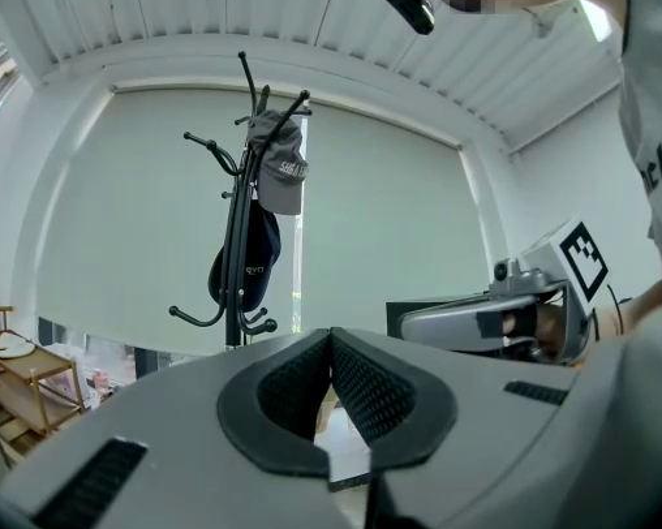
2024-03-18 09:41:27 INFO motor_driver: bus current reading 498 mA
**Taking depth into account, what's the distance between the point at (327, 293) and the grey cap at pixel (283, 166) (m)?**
0.782

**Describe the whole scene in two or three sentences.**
A gripper with dark textured jaws fills the foreground of a bright room with a white corrugated ceiling and large pale blinds. Behind it stands a black coat rack with caps on it. A second device with a black-and-white square marker is held at the right, and a wooden shelf stands at the left.

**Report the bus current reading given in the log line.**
498 mA

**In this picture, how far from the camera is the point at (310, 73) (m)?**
1.100

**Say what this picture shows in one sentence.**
It shows a wide-angle view past a gripper's jaws towards a coat stand in front of large, pale window blinds.

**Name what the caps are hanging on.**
A black coat rack

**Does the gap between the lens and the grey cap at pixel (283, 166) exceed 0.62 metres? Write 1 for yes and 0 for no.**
0

